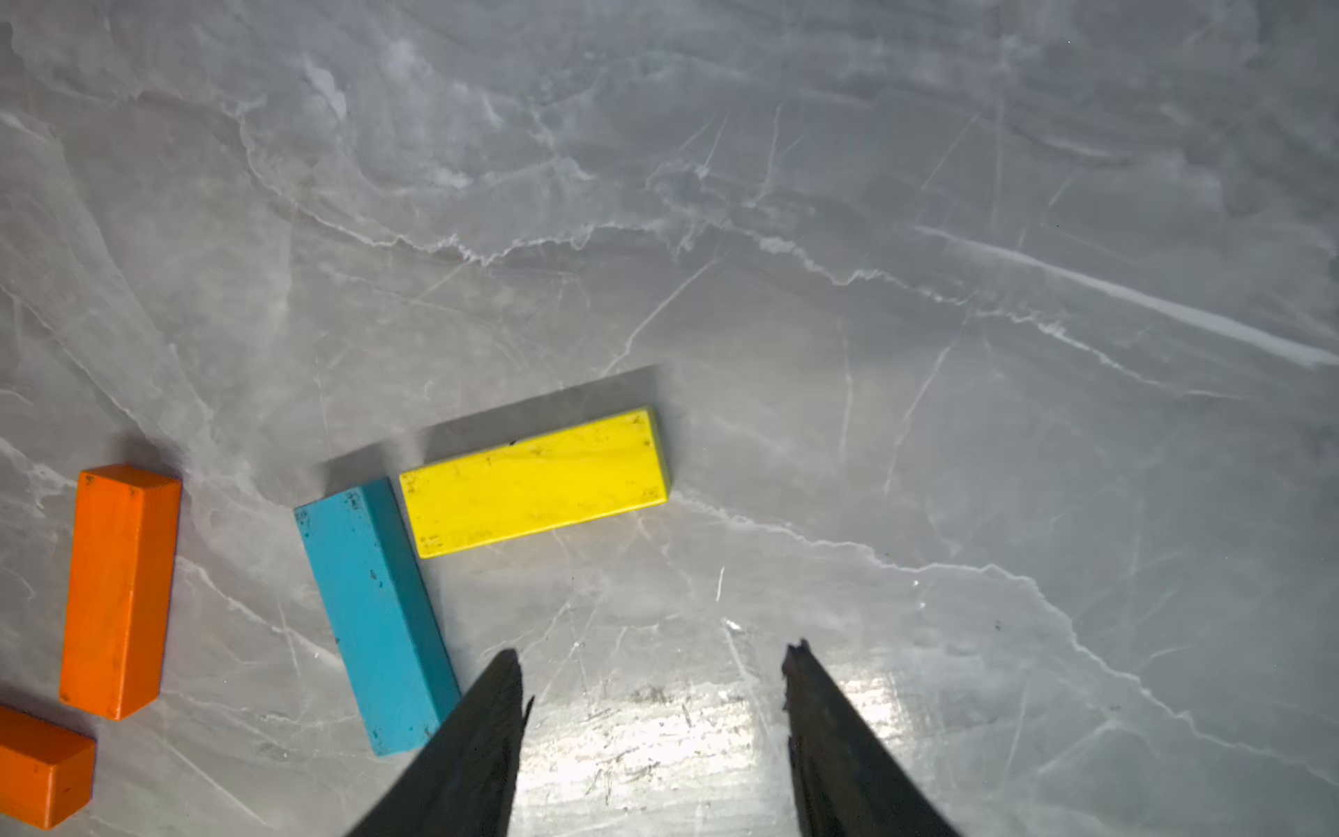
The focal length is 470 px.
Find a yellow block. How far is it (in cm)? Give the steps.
Location: (579, 475)
Edge pixels: (408, 513), (659, 454)
Span in the image = sqrt((659 - 408)^2 + (513 - 454)^2) = 258 px
Real span ≈ 8.9 cm
Depth = focal length * real span / span in the image = 470 * 8.9 / 258 = 16.2 cm
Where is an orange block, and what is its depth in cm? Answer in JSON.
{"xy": [127, 501], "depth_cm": 17.7}
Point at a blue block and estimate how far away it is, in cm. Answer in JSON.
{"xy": [360, 553], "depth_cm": 16.6}
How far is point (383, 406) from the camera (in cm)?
17.7
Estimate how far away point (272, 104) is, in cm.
17.5
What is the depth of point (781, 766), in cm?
16.8
